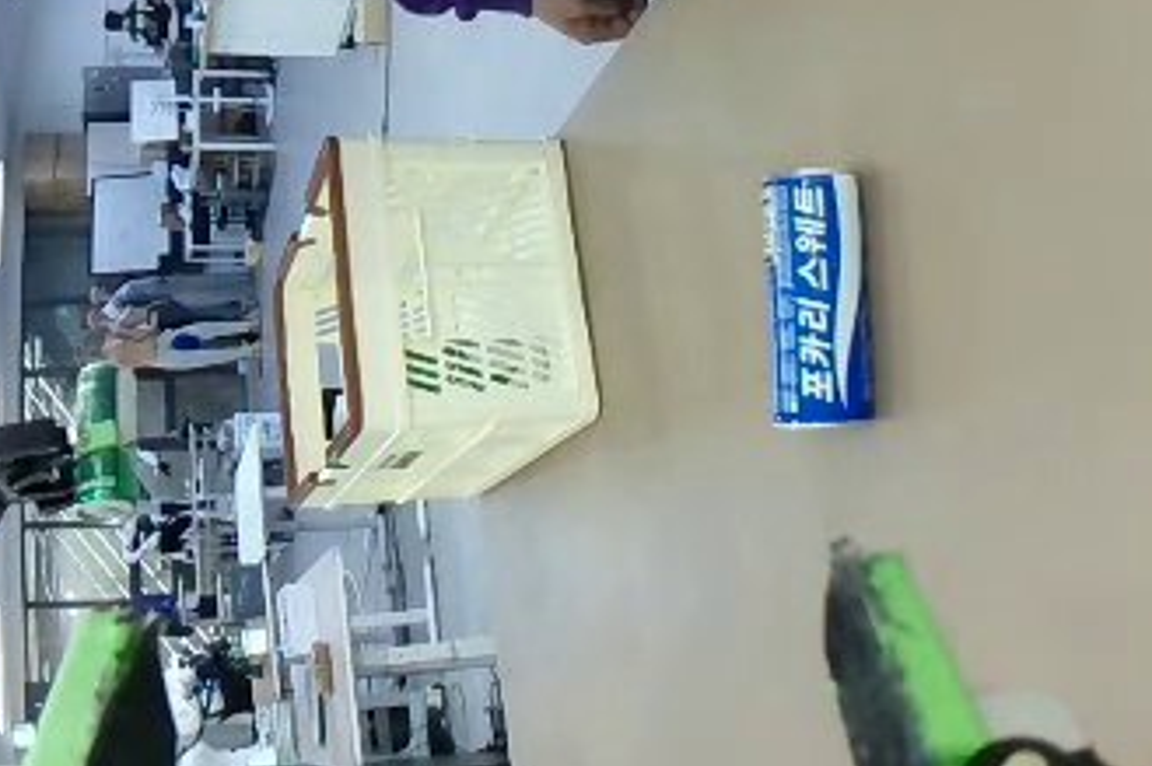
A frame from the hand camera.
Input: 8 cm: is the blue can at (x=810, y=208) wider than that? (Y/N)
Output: N
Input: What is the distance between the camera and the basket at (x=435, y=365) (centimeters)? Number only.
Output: 81.5
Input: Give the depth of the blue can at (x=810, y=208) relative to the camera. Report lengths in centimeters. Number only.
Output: 58.7
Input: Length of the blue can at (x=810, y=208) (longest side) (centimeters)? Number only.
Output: 11.8
